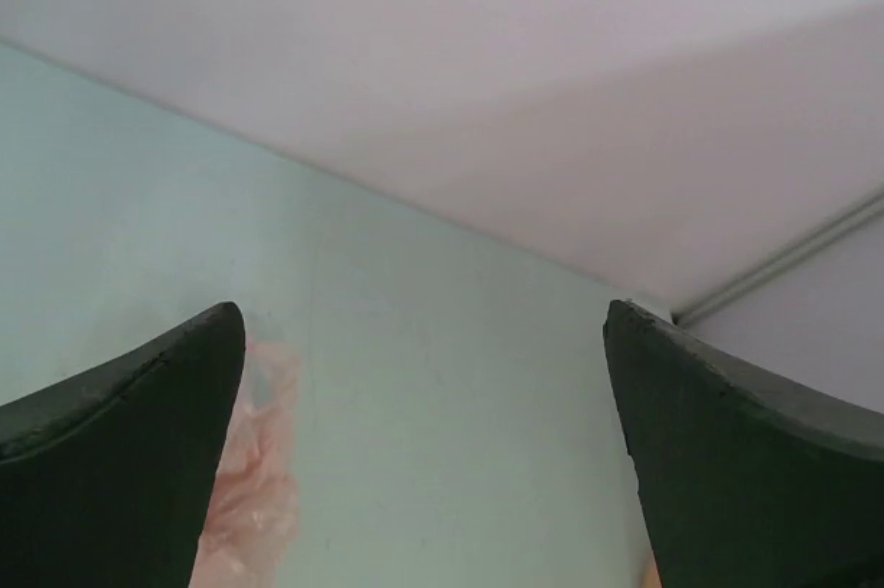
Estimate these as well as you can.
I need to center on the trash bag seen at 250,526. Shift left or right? left
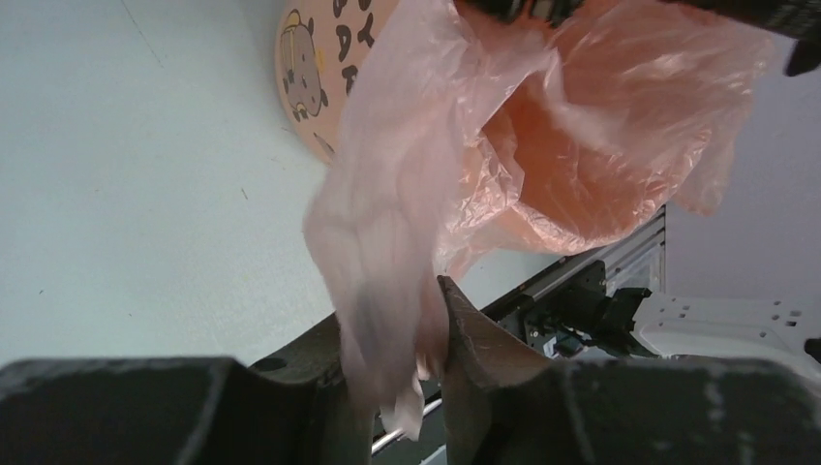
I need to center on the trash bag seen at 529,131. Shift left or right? right
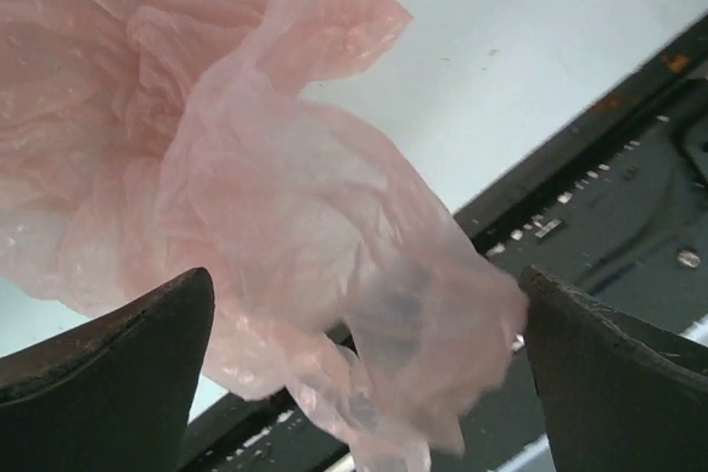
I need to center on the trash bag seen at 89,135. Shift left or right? left
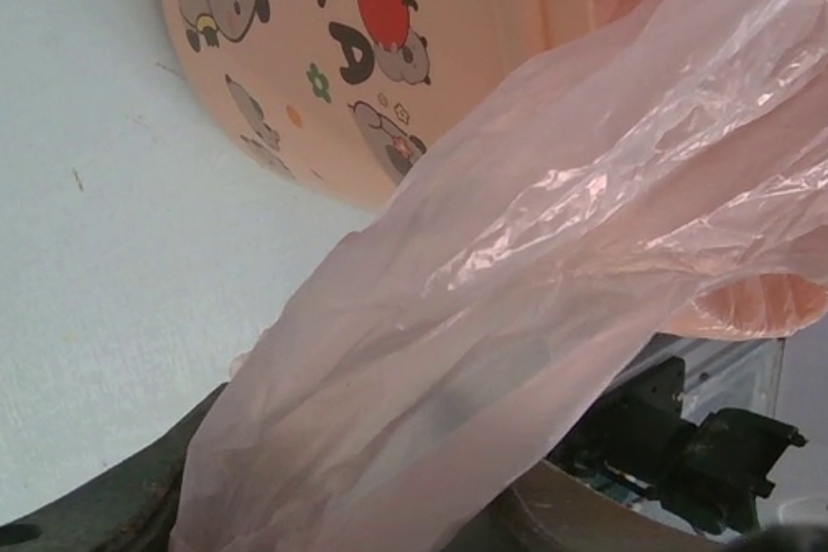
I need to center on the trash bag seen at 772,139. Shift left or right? right
